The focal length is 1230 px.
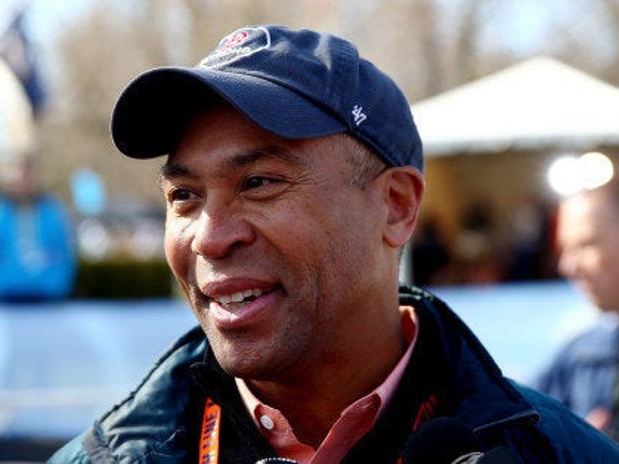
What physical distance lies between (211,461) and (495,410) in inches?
20.8

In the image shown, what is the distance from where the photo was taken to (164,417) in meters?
2.30

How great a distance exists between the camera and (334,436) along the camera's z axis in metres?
2.27

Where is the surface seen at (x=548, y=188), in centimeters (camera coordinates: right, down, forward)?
(351, -64, 1807)

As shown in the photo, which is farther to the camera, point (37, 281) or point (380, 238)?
point (37, 281)

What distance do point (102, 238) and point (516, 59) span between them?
48.2ft

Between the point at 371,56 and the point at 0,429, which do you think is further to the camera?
the point at 371,56

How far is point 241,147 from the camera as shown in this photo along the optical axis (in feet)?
7.29

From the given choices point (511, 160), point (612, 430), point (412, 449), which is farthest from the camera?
point (511, 160)

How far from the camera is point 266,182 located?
222 cm

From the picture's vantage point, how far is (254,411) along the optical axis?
2355mm

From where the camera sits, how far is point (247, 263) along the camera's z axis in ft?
7.16

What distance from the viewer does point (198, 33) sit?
3123 centimetres

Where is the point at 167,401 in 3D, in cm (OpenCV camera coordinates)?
(-27, 32, 233)

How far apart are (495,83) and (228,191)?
12.8m

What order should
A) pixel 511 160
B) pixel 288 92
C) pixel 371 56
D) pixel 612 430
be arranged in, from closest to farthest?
pixel 288 92 → pixel 612 430 → pixel 511 160 → pixel 371 56

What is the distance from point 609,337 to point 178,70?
8.52 ft

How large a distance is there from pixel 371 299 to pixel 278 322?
0.23 metres

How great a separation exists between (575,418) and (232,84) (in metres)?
0.89

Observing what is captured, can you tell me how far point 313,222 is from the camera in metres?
2.22

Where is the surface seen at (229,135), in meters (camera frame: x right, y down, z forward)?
(-0.14, -0.18, 2.23)

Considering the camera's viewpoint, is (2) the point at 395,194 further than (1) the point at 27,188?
No

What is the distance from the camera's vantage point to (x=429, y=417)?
7.30ft
